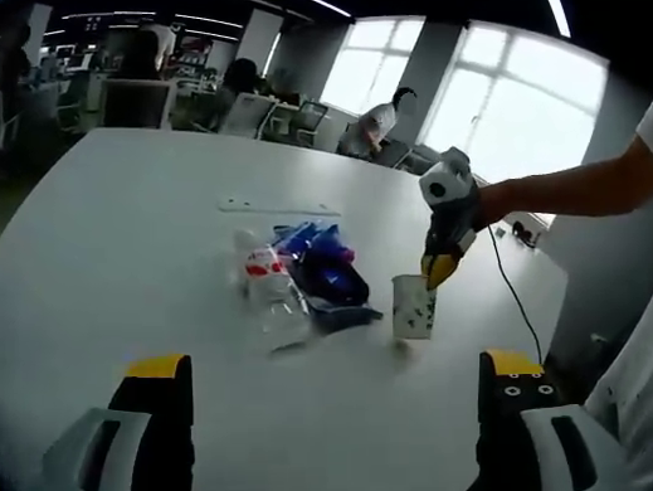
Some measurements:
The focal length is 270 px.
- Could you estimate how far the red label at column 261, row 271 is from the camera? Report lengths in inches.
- Its depth is about 11.7 inches.
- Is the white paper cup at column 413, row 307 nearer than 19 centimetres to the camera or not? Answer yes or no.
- no
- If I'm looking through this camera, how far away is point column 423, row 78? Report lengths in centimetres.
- It's about 254.2 centimetres away.
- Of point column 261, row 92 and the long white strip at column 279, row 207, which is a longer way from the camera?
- Point column 261, row 92 is farther.
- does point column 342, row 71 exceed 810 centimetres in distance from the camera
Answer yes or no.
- no
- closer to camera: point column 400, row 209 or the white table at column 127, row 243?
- Closer: the white table at column 127, row 243
